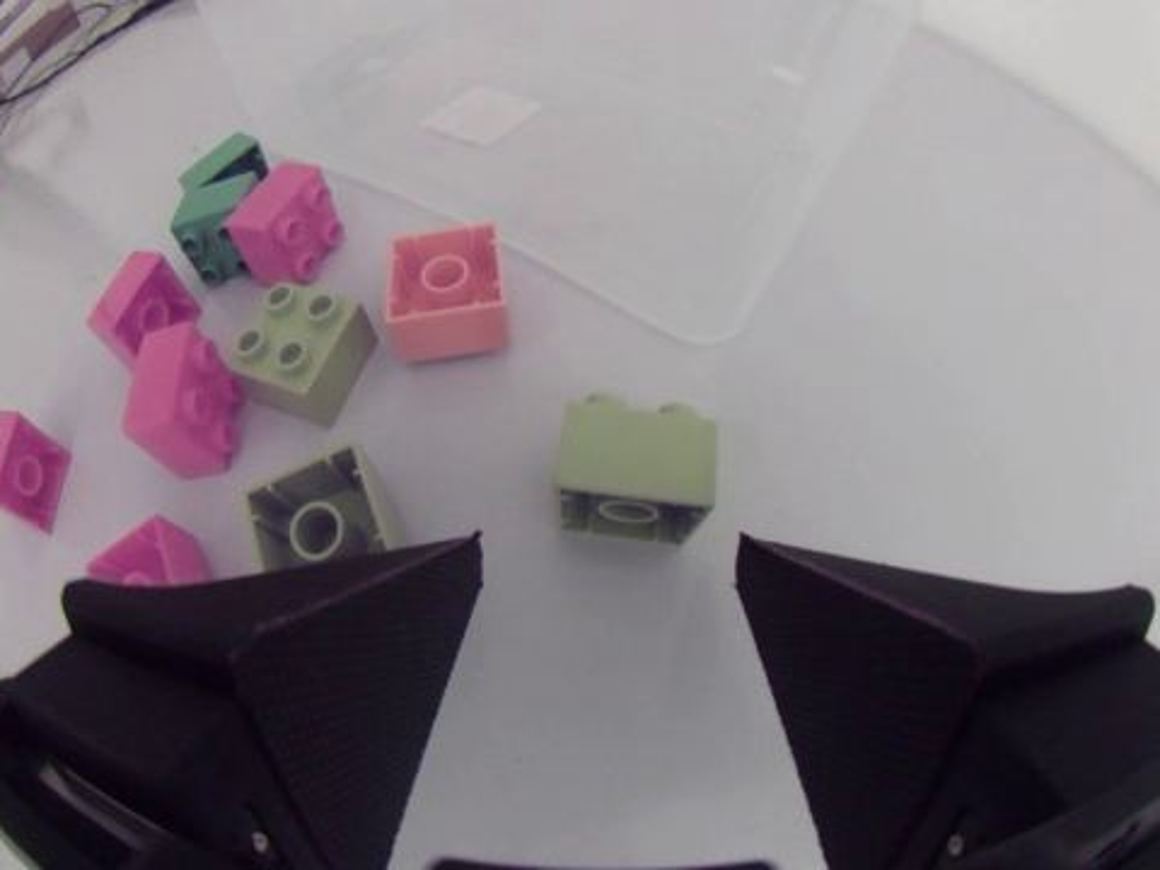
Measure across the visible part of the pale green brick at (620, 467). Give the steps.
True size ≈ 3.1 cm
Opposite edges: (556, 459), (716, 480)
Size in the image = √((716 - 556)² + (480 - 459)²) = 161 px
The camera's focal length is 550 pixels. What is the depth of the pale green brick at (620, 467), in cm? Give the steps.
Distance from the camera = focal length · true size / size in the image = 550 · 3.1 / 161 = 10.6 cm
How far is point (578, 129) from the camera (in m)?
0.211
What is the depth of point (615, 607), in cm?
12.2
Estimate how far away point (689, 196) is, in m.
0.194
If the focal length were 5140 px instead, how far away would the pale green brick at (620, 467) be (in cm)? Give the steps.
Distance from the camera = focal length · true size / size in the image = 5140 · 3.1 / 161 = 99.0 cm
